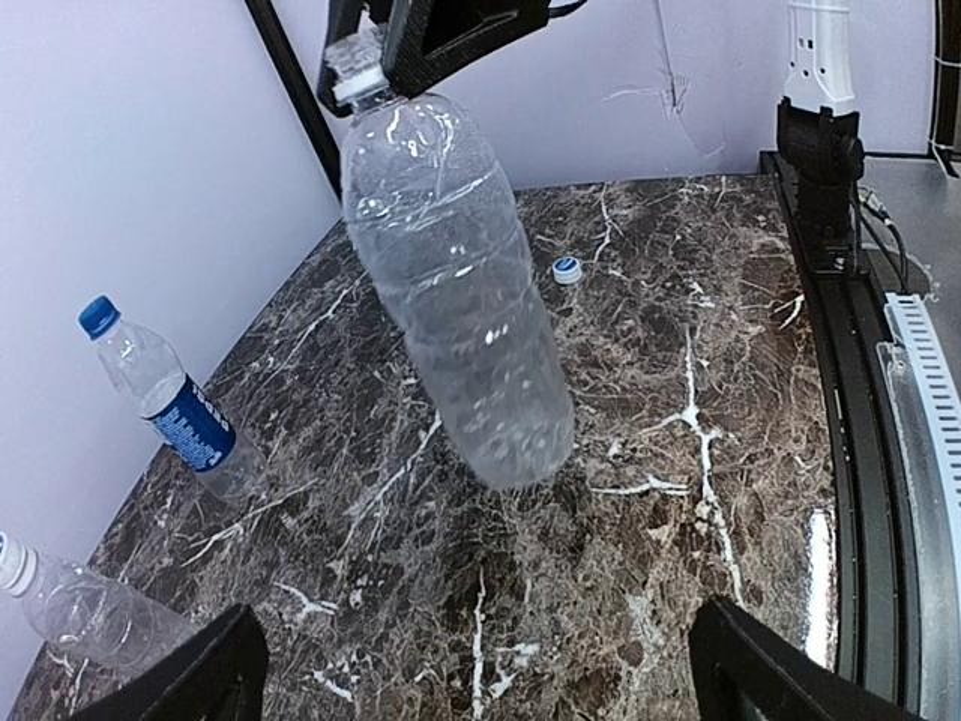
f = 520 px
Treating the image as a 2D array with row 0 at the bottom, is the glossy blue label at (191, 424) in a higher-numbered row than the cap at (101, 314)? -> no
Because of the cap at (101, 314), which side of the frame is the risky lane, left or right? -> left
Which half of the picture (right or left) would you mask so that the cap at (101, 314) disappears? -> left
Pushing the glossy blue label at (191, 424) leftward: does that bring it nearer the image centre? -> no
